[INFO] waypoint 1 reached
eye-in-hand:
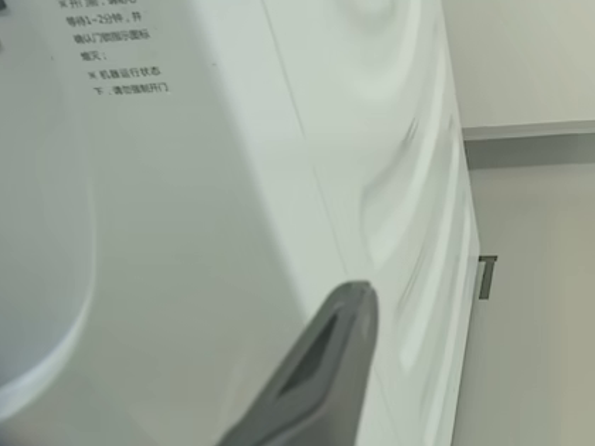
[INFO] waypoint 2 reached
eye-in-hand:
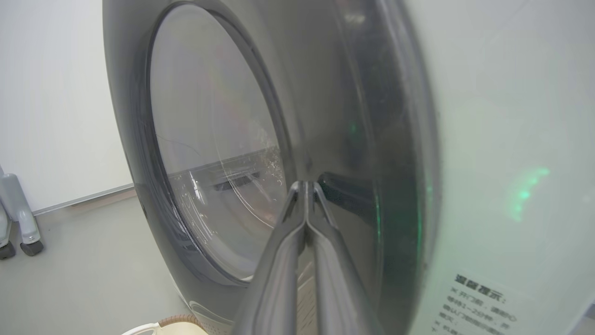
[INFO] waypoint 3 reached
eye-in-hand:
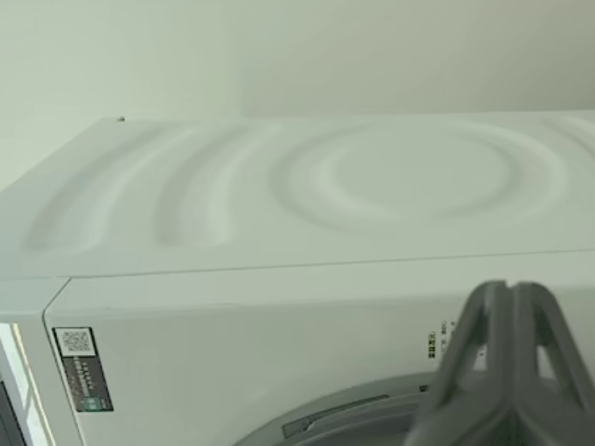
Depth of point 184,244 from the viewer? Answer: 52.9cm.
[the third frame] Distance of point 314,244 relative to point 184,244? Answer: 9.1cm.
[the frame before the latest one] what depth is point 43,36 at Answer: 70.3cm.
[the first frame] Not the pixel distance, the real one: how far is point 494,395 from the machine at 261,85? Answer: 46.0cm.
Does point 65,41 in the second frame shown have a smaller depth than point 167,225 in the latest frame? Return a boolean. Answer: False
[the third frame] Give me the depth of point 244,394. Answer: 48.5cm.
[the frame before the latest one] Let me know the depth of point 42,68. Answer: 72.6cm.
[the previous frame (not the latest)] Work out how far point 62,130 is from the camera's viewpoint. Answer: 80.7cm.
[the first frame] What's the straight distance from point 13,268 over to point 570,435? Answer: 45.1cm.
